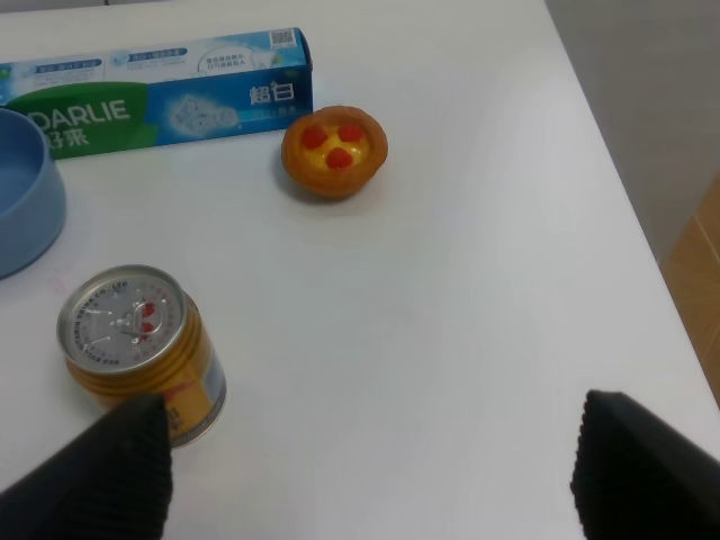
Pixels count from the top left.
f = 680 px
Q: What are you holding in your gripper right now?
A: I'm not holding anything; my gripper is open and empty.
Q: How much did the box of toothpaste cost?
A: I can't tell its price from the photo.
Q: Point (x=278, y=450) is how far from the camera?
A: Approx. 14.6 inches.
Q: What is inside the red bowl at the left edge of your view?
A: The bowl is blue, not red.
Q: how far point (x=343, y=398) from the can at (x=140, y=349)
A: Approx. 4.8 inches.
